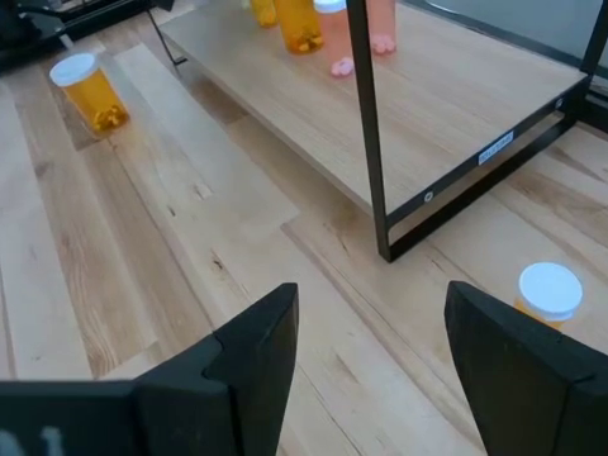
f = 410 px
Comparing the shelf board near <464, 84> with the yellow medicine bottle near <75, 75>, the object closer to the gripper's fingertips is the shelf board.
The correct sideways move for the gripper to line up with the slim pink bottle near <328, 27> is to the left.
